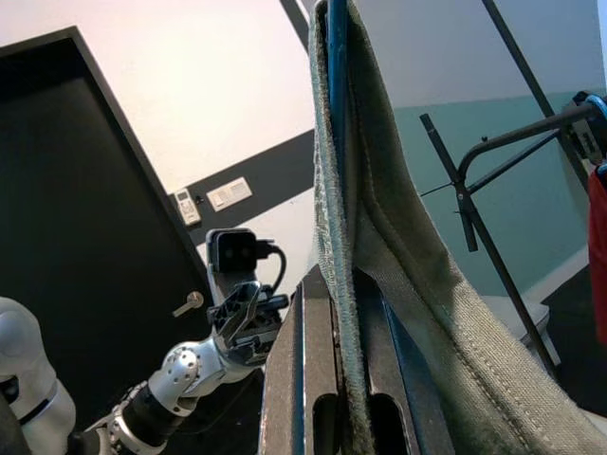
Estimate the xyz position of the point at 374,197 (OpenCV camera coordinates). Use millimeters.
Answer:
(23, -7, 120)

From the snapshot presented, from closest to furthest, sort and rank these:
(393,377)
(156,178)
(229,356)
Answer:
(393,377) < (229,356) < (156,178)

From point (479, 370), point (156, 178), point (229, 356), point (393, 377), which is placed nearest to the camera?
point (393, 377)

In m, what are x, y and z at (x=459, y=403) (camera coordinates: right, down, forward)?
(0.039, 0.045, 0.093)

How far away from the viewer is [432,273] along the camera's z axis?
115mm

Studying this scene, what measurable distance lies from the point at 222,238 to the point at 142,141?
45.32 inches

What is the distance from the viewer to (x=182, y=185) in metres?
1.38

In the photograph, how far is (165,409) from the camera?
0.35 metres

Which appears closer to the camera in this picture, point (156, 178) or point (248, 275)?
point (248, 275)

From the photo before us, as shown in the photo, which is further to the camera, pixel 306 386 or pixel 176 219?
pixel 176 219

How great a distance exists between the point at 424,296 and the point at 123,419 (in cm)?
35.3

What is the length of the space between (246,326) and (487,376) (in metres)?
0.24

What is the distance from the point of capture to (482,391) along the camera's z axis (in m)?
0.09

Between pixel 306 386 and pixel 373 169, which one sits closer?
pixel 306 386

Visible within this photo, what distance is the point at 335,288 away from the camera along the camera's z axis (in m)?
0.08

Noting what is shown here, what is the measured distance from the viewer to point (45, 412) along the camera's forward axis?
0.35m

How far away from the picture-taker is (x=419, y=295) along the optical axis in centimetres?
11.2

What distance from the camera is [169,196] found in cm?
136.7

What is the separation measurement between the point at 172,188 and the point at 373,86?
4.458ft

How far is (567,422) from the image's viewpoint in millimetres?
90

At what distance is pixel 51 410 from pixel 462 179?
2.577 ft

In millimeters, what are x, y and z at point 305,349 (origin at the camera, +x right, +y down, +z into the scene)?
(1, 25, 73)
